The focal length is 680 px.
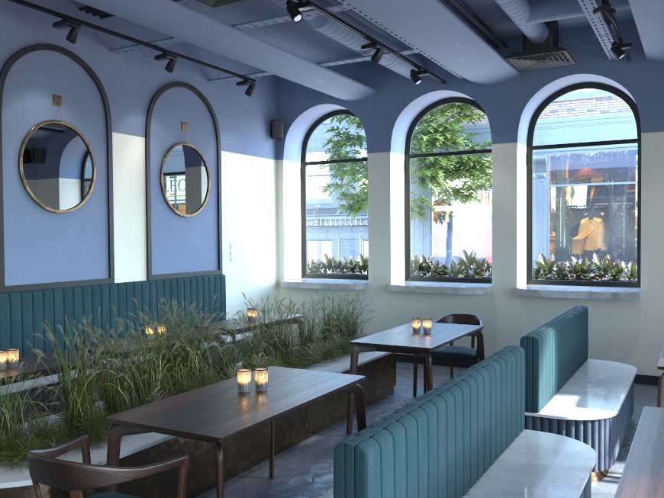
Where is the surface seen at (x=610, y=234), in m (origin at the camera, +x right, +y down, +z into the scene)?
(3.22, -0.17, 7.92)

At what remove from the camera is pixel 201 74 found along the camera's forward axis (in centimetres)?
803

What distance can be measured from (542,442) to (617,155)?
5.06m

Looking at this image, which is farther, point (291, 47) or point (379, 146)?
point (379, 146)

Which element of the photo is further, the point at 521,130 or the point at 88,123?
the point at 521,130

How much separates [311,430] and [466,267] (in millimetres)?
4004

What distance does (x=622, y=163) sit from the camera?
7849 millimetres

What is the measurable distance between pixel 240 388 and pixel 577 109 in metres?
6.02

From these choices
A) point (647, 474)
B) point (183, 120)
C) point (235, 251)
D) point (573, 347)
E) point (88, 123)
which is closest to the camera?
point (647, 474)

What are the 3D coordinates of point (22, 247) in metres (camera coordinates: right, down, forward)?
(-2.72, -0.01, 5.87)

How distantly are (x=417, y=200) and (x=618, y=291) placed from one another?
2.82 metres

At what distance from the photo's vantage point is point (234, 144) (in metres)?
8.61

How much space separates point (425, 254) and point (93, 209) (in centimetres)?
434

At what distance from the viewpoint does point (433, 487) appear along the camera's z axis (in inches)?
104

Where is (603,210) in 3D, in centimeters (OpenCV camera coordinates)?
(315, -45, 796)

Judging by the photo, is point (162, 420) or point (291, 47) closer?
point (162, 420)

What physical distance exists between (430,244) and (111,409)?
569cm

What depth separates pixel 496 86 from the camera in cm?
801

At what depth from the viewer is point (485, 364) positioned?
349 cm

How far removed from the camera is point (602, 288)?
7655mm

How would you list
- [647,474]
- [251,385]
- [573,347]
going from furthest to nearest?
1. [573,347]
2. [251,385]
3. [647,474]

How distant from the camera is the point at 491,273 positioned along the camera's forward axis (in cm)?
858

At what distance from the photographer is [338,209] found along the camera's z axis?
31.5 feet
